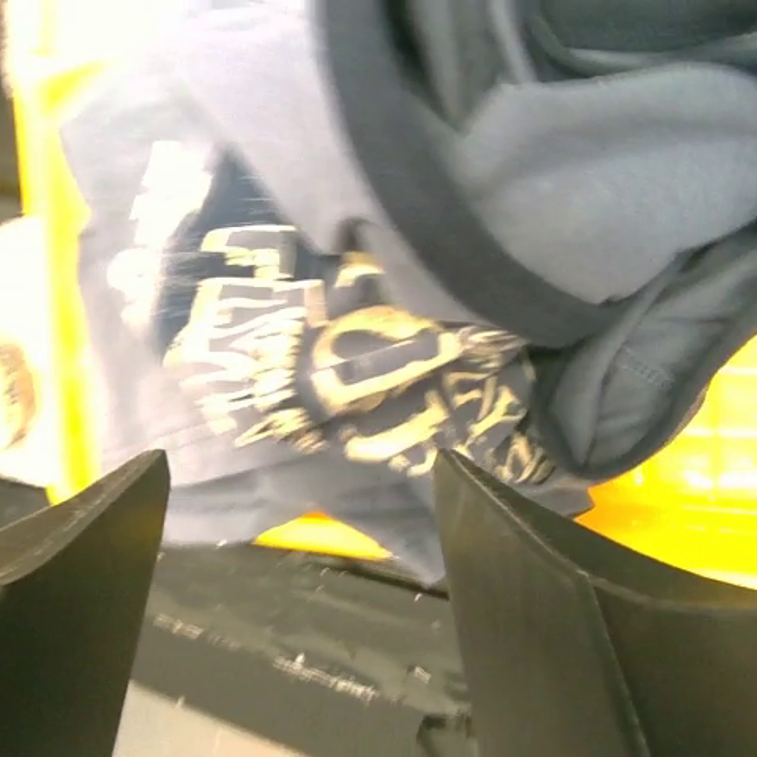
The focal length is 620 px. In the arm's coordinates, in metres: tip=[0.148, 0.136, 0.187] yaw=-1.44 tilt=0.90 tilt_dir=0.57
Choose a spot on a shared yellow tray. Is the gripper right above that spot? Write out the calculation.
Shared yellow tray: pixel (754, 459)
Spot straight below the gripper: (399, 427)
Error right in the image ≈ 0.113 m
Error up in the image ≈ -0.019 m
Image right, in the arm's axes = (cos(yaw), sin(yaw)) = (cos(-1.44), sin(-1.44)) = (0.130, -0.991)
Image up, in the arm's axes = (-sin(yaw), cos(yaw)) = (0.991, 0.130)
Move = error right · image right + error up · image up = 0.113 · (0.130, -0.991) + (-0.019) · (0.991, 0.130) = (-0.004, -0.114) m
New position = tip + move = (0.148, 0.136) + (-0.004, -0.114) = (0.144, 0.022) m
Distance to move = √((-0.004)² + (-0.114)²) = 0.114 m
Lined up (within 0.02 m)? 0.114 ≥ 0.02, so no
